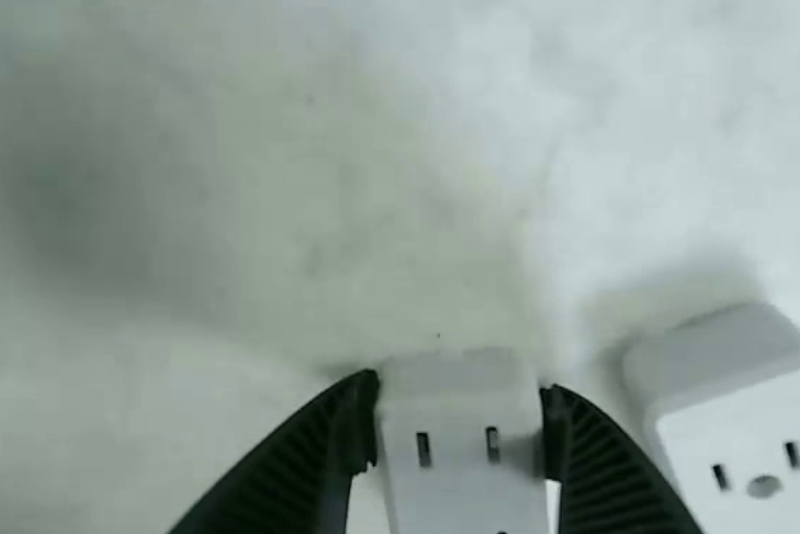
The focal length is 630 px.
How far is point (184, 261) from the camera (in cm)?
12.3
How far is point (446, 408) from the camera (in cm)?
11.6
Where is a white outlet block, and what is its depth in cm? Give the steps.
Pixel: (457, 505)
Edges: (385, 491), (543, 479)
Apparent span = sqrt((543 - 385)**2 + (491 - 479)**2) = 158 px
Physical span ~ 3.1 cm
Depth = focal length * physical span / apparent span = 630 * 3.1 / 158 = 12.4 cm
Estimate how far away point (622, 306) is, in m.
0.12
